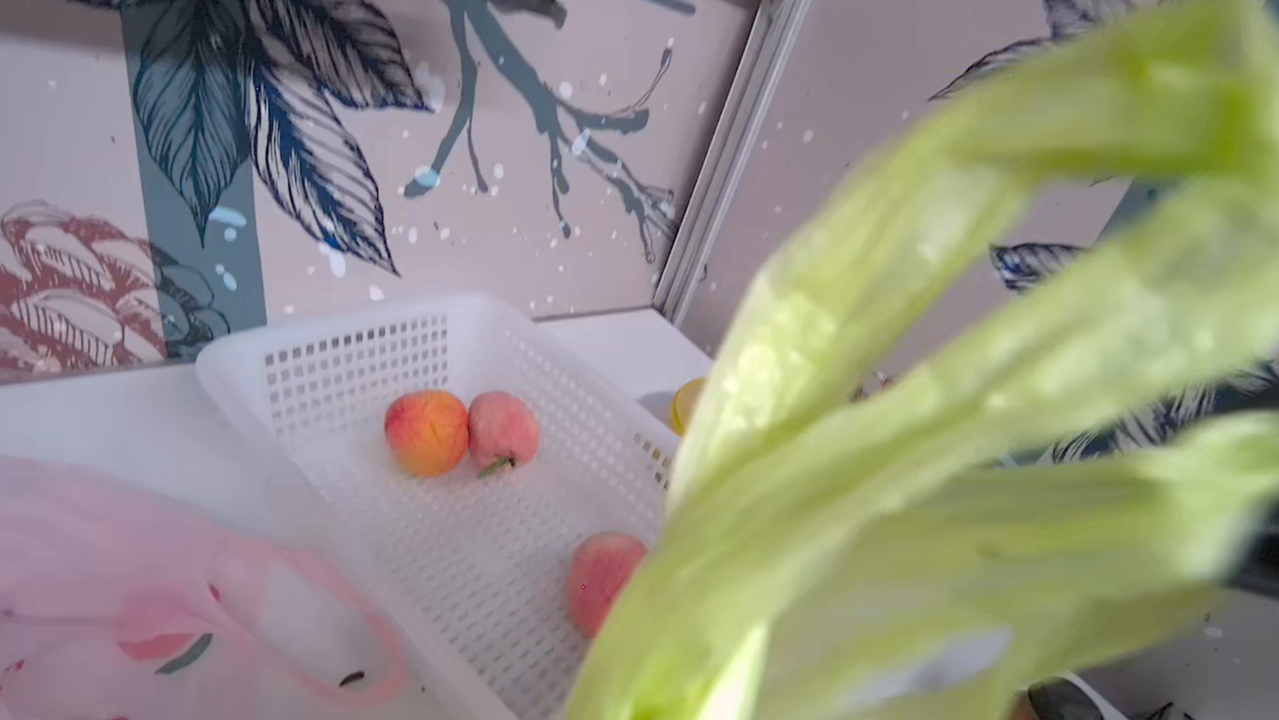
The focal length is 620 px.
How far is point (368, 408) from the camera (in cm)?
52.0
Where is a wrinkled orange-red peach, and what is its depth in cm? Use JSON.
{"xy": [499, 418], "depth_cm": 50.8}
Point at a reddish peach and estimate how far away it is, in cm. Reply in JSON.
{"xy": [425, 418], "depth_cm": 48.1}
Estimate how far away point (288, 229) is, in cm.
58.9
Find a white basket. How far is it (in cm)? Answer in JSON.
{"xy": [475, 540], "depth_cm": 48.5}
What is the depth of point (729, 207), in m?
0.879
